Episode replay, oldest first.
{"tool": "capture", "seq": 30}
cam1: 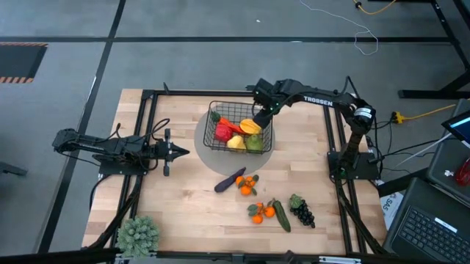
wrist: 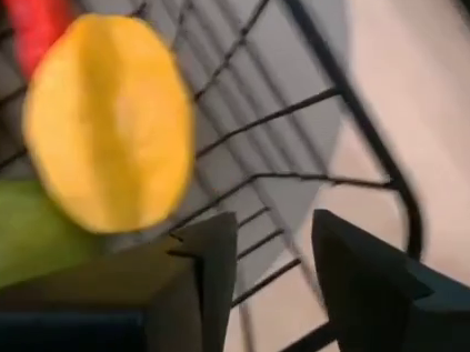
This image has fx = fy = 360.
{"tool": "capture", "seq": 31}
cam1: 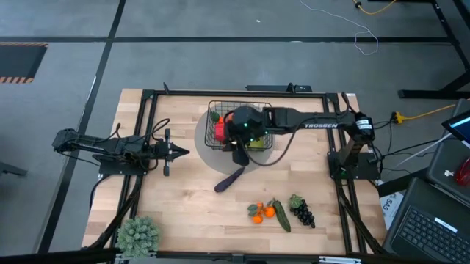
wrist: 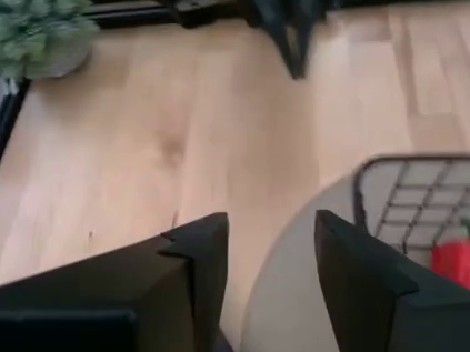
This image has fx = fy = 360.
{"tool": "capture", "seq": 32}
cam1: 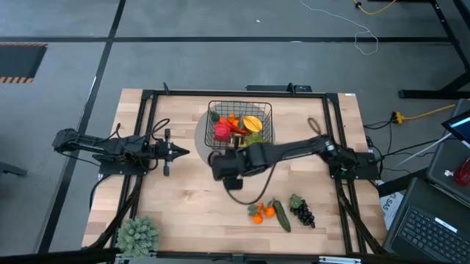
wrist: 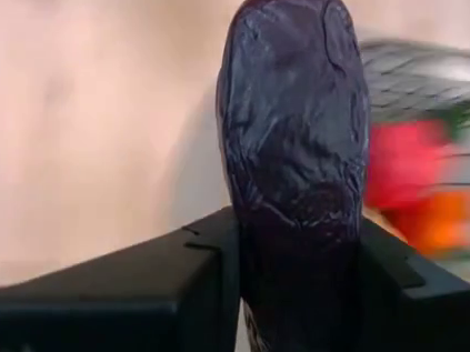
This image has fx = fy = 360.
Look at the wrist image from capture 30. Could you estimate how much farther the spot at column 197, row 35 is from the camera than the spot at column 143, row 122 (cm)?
5.3 cm
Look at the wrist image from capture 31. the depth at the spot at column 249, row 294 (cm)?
32.6 cm
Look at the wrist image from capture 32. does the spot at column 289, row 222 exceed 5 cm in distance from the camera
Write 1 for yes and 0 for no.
1
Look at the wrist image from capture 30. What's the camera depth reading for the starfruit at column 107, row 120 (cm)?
14.4 cm
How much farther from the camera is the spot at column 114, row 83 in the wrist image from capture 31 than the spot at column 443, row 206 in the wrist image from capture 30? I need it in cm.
24.7 cm
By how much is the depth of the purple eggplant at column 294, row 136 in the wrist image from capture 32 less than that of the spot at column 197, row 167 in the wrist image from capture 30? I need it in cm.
13.3 cm
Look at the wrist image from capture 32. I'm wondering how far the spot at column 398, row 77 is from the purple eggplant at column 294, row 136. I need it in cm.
34.3 cm
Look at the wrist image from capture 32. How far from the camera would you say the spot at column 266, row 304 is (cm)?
9.2 cm
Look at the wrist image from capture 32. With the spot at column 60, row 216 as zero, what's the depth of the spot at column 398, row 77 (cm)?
10.8 cm
